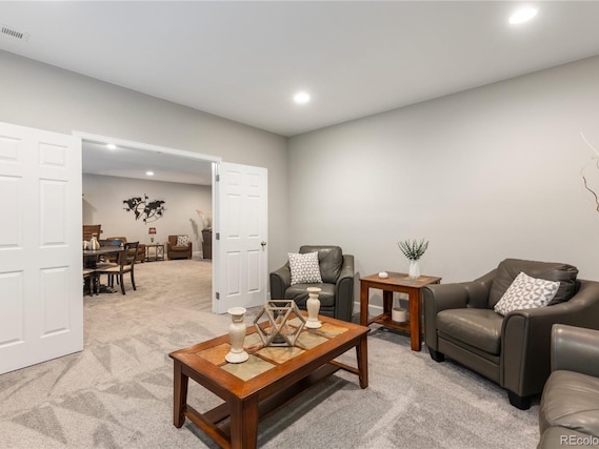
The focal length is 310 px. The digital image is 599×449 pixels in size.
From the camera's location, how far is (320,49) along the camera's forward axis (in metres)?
2.53

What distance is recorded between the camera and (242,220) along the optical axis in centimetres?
431

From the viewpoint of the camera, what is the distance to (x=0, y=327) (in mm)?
2383

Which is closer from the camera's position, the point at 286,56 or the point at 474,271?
the point at 286,56

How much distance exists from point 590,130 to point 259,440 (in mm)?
3519

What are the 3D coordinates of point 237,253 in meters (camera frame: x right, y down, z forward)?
(-0.86, 0.41, 4.24)

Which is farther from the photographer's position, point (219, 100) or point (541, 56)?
point (219, 100)

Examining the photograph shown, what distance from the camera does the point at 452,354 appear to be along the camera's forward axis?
2510mm

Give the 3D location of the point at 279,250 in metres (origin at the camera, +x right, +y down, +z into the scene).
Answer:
(-0.33, 0.43, 5.00)

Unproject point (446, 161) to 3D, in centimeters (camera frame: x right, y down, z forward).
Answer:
(164, -71, 349)

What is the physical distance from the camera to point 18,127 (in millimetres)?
2446

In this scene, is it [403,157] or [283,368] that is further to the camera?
[403,157]

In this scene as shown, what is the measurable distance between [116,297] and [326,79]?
4.49m

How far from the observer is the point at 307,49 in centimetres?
252

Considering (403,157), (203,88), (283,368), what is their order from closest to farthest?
(283,368)
(203,88)
(403,157)

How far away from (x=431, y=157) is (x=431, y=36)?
149 centimetres

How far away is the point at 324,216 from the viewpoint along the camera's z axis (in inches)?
183

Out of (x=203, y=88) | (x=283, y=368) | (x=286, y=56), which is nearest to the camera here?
(x=283, y=368)

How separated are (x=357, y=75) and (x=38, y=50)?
2745 millimetres

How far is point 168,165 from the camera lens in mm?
7085

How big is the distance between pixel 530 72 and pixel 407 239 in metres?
2.00

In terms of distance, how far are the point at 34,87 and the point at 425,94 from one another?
149 inches

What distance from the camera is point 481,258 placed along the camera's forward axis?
3.28m
